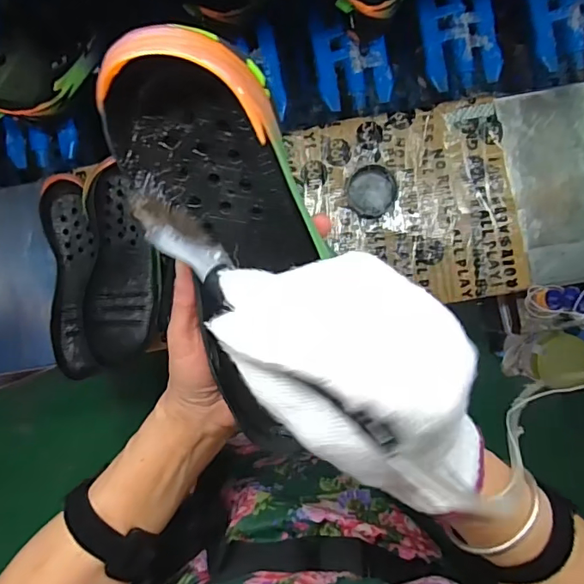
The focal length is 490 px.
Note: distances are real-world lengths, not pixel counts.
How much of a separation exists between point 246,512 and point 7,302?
73.7cm

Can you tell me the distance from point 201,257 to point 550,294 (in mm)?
489

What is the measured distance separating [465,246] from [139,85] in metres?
0.473

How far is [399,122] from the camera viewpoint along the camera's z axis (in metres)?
0.603

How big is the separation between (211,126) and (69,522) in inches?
10.76

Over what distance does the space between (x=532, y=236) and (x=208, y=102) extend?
19.76 inches

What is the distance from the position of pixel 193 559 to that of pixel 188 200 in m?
0.282

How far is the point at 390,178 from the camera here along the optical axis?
0.602 metres

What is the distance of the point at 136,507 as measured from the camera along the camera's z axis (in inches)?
12.79

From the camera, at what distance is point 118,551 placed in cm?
32.6

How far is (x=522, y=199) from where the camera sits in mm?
610

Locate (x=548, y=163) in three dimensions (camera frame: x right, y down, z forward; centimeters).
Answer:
(31.6, -15.8, 60.4)

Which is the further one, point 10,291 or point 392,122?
point 10,291

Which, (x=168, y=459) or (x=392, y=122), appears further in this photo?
(x=392, y=122)

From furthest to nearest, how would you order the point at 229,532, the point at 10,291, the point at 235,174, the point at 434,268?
the point at 10,291, the point at 434,268, the point at 229,532, the point at 235,174

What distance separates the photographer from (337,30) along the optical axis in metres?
0.635

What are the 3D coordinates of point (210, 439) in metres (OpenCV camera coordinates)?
(-0.056, 0.101, 0.336)

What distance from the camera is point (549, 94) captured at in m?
0.599

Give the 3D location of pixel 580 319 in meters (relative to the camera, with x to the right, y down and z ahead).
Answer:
(0.383, 0.036, 0.652)

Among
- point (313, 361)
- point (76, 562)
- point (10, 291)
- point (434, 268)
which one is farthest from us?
point (10, 291)

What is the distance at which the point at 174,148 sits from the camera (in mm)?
249

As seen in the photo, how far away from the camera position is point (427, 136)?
1.978 ft
